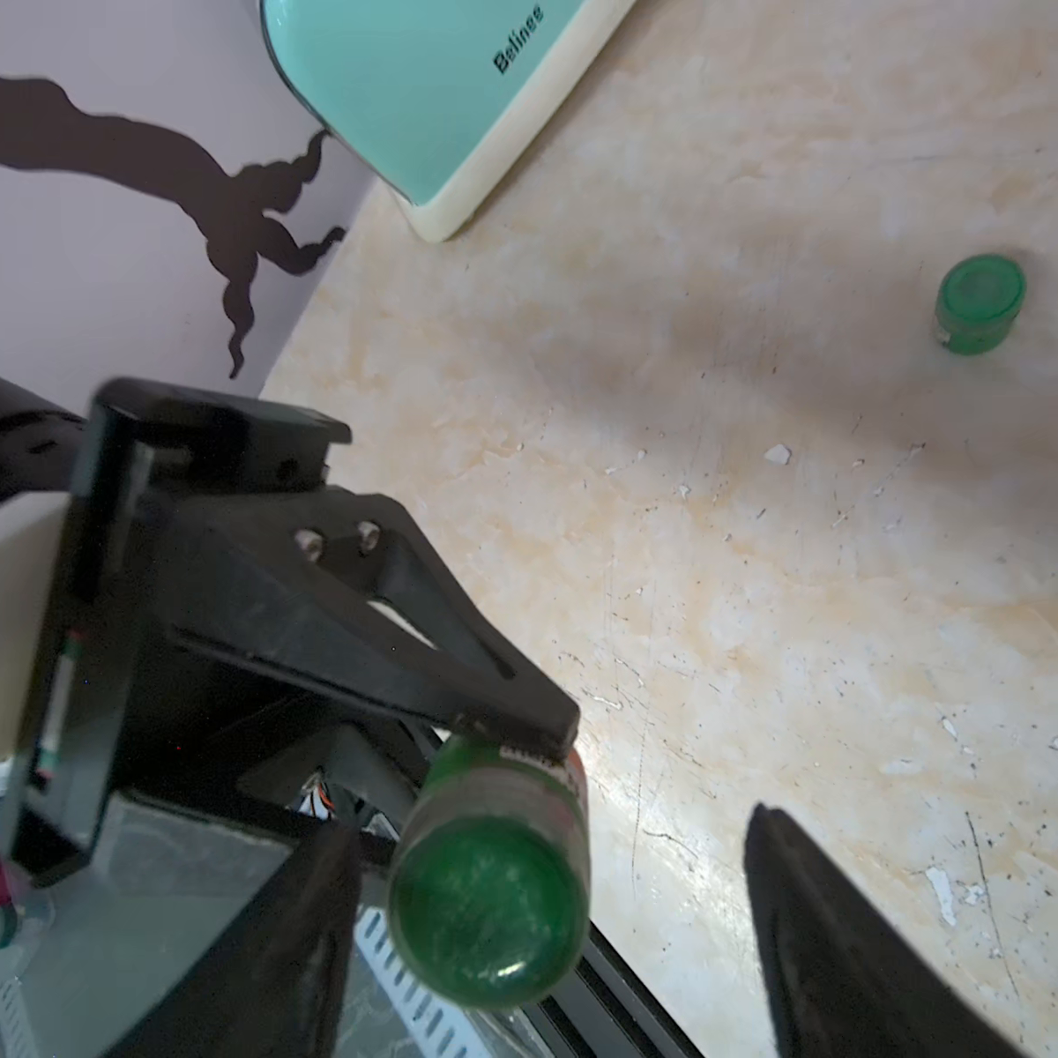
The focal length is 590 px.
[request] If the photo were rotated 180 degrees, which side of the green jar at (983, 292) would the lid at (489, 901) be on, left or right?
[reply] right
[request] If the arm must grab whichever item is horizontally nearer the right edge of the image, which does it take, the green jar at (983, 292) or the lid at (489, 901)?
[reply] the green jar
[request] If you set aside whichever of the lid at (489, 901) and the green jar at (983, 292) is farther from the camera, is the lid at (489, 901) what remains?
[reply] yes
